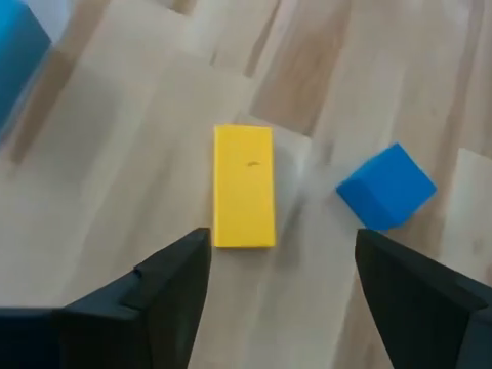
Report x, y, z in centimeters for the yellow bar, relative to the camera, with axes x right, y down, z forward.
(-0.7, 0.0, 16.2)
